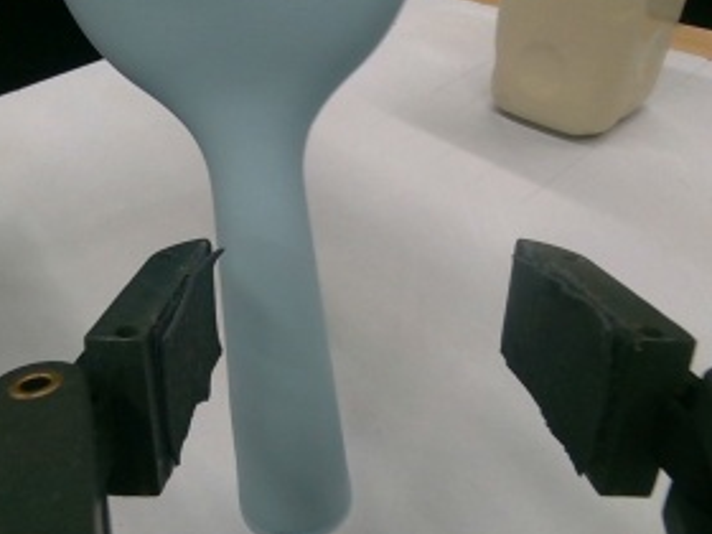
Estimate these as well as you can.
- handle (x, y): (280,344)
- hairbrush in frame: nope
